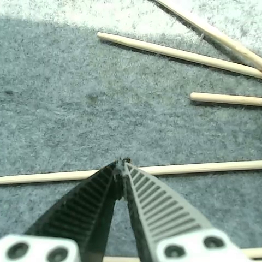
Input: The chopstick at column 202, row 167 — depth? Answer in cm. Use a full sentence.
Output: From the viewpoint of this photo, the chopstick at column 202, row 167 is 16.1 centimeters away.
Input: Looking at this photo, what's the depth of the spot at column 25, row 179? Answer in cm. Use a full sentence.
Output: The spot at column 25, row 179 has a depth from the camera of 16.8 centimeters.
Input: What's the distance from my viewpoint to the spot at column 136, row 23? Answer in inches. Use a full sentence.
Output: The spot at column 136, row 23 sits 7.3 inches from the camera.
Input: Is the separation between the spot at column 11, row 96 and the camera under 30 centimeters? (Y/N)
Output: Y.
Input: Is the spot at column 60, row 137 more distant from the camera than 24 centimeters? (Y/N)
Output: N.
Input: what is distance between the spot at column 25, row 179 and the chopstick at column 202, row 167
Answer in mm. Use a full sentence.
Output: The Euclidean distance from the spot at column 25, row 179 to the chopstick at column 202, row 167 measures 119 millimeters.
